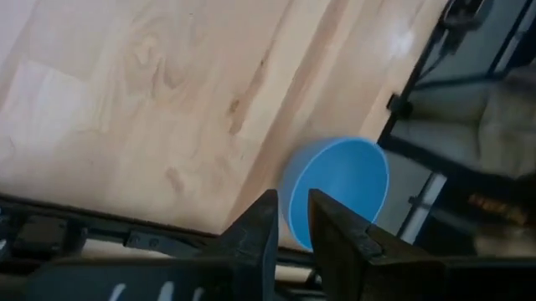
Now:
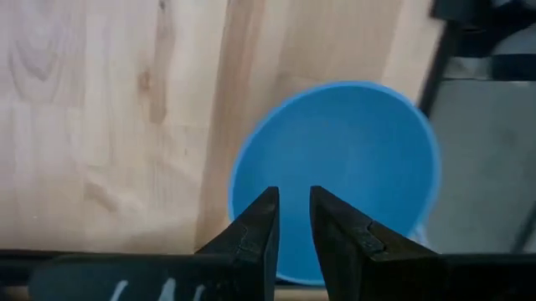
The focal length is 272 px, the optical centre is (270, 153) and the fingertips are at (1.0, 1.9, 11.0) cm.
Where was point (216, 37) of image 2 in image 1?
[283, 90]
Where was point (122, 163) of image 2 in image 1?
[198, 157]
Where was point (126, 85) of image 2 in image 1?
[222, 105]
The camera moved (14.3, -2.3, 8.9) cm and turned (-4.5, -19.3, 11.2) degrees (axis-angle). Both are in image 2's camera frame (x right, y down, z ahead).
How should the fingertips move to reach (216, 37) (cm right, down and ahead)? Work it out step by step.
Same point in image 1: (283, 90)
Lens distortion: small
Corrected for the turn = (283, 90) rotated by (4.5, 19.3, -11.2) degrees = (364, 51)
Parallax in x = 364 − 216 = 148 px
Pixels from centre = 364 − 270 = 94 px
Depth = (focal length × move right − pixels from centre × move ahead) / parallax = (272 × 14.3 − 94 × 8.9) / 148 = (3889.6 − 836.6) / 148 = 3053 / 148 = 20.6 cm
Right of the camera = (x − centre x) × depth / focal length = (216 − 270) × 20.6 / 272 = -4.1 cm
Down from the camera = (y − centre y) × depth / focal length = (37 − 153) × 20.6 / 272 = -8.8 cm
From the fingertips = (right, down, depth) − fingertips = (-4.1, -8.8, 20.6) − (1.0, 1.9, 11.0) = (-5.1, -10.7, 9.6) cm
Between the fingers? no
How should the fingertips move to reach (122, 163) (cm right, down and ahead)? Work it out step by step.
Same point in image 1: (198, 157)
Lens distortion: small
Corrected for the turn = (198, 157) rotated by (4.5, 19.3, -11.2) degrees = (291, 140)
Parallax in x = 291 − 122 = 169 px
Pixels from centre = 291 − 270 = 21 px
Depth = (focal length × move right − pixels from centre × move ahead) / parallax = (272 × 14.3 − 21 × 8.9) / 169 = (3889.6 − 186.9) / 169 = 3702.7 / 169 = 21.9 cm
Right of the camera = (x − centre x) × depth / focal length = (122 − 270) × 21.9 / 272 = -11.9 cm
Down from the camera = (y − centre y) × depth / focal length = (163 − 153) × 21.9 / 272 = 0.8 cm
From the fingertips = (right, down, depth) − fingertips = (-11.9, 0.8, 21.9) − (1.0, 1.9, 11.0) = (-12.9, -1.1, 10.9) cm
Between the fingers? no
